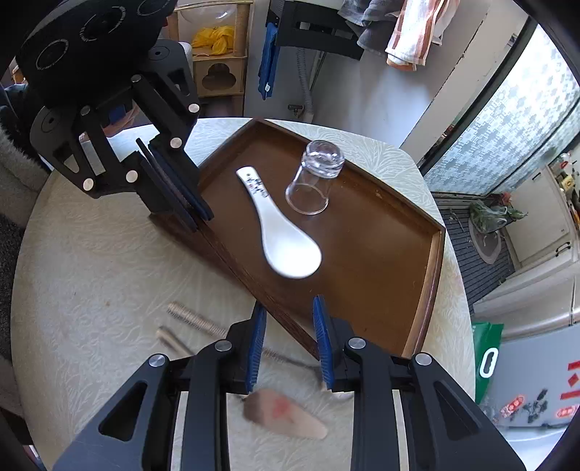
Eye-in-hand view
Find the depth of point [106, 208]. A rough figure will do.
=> 7 inches
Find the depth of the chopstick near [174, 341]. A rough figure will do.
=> 6 inches
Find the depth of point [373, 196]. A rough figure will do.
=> 10 inches
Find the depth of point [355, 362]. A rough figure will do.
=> 3 inches
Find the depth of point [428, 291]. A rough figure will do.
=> 8 inches
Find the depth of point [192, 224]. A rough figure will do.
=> 5 inches
